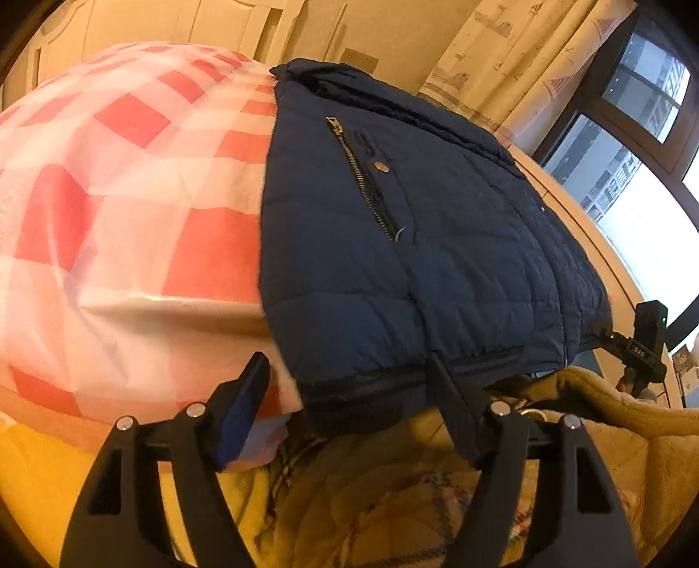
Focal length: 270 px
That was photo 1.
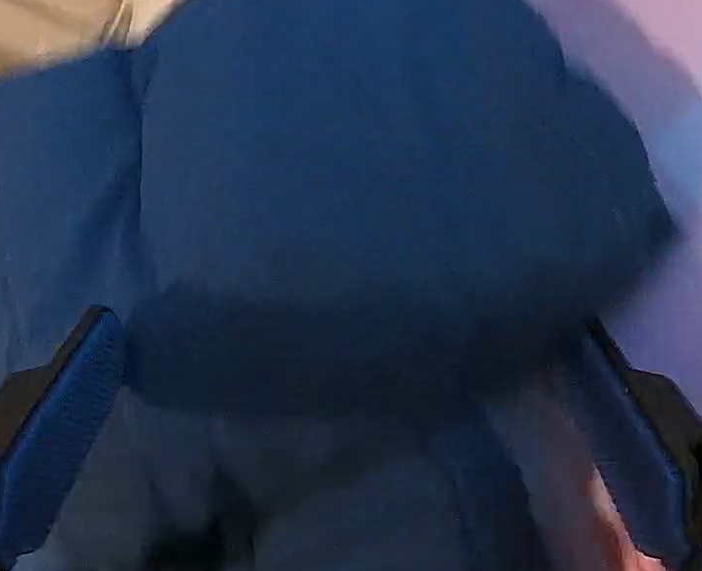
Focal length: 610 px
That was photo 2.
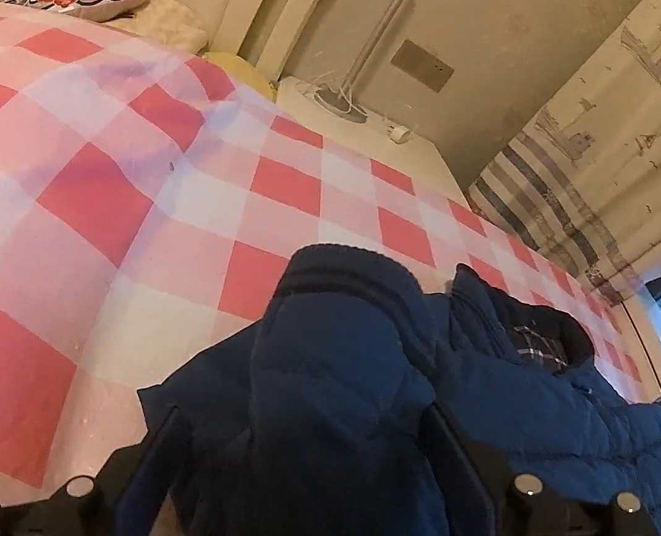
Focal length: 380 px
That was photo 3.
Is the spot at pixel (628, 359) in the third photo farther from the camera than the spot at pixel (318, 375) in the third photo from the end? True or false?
true
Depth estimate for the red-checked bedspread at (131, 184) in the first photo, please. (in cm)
10.9
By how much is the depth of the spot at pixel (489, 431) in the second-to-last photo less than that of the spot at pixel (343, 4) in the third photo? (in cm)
70.4
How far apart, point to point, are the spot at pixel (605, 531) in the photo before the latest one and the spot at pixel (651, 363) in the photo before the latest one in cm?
3.6
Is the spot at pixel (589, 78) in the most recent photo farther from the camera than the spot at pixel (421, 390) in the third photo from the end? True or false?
true
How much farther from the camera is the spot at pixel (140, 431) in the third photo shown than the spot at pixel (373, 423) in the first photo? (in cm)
3.4
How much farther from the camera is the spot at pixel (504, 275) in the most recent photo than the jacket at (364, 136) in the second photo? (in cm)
27.4
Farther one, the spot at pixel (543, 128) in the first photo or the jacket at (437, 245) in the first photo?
spot at pixel (543, 128) in the first photo
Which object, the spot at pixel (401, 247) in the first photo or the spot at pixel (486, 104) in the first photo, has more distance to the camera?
spot at pixel (486, 104) in the first photo
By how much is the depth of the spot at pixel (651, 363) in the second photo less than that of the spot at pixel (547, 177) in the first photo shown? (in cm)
47.1
